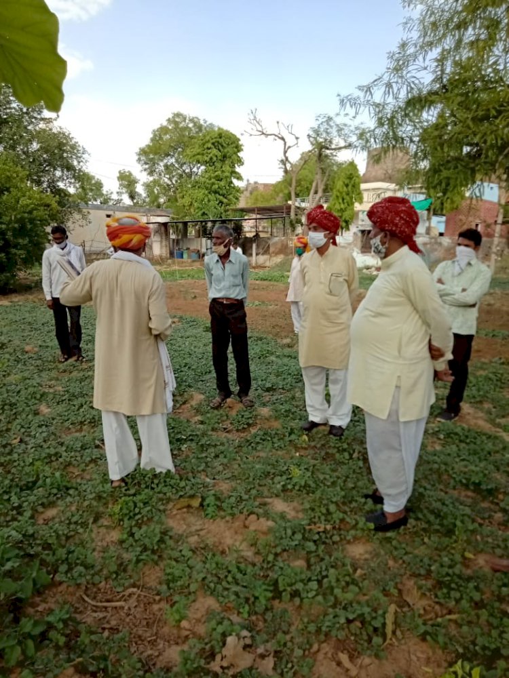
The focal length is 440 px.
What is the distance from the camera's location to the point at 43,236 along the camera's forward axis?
44.8 ft

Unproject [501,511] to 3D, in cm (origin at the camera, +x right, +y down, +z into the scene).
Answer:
(169, 118, 303)

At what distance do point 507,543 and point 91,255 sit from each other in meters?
28.7

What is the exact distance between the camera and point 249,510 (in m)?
2.95

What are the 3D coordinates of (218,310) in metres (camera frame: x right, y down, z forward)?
(-0.37, -0.30, 4.57)

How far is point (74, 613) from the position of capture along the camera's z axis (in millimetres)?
2225

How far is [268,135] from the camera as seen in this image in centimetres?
2542

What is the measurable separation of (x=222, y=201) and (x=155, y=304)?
28.9 meters

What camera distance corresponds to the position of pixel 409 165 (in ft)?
21.8

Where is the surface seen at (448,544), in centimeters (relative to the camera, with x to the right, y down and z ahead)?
(113, 120, 260)

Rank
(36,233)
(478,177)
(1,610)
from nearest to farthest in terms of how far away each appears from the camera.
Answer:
1. (1,610)
2. (478,177)
3. (36,233)

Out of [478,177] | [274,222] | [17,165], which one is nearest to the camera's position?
[478,177]

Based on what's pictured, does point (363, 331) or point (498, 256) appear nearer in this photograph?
point (363, 331)

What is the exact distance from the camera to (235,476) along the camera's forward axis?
3395mm

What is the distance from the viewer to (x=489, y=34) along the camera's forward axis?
16.8 ft

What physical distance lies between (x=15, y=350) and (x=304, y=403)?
16.0ft

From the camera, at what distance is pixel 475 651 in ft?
6.46

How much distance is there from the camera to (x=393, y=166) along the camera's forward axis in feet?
28.2

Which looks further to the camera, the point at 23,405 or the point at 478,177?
the point at 478,177

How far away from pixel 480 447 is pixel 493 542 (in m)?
1.33

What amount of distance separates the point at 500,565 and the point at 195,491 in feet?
6.25

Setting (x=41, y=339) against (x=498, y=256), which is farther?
(x=498, y=256)

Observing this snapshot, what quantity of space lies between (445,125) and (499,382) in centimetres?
331
